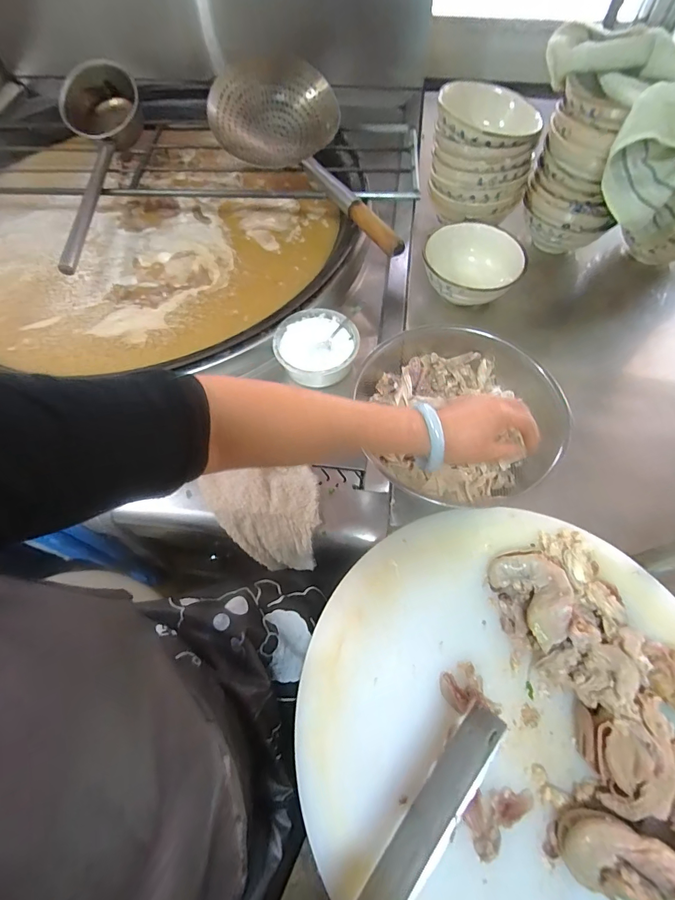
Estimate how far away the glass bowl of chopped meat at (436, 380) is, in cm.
54.8
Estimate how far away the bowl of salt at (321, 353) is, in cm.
67.2
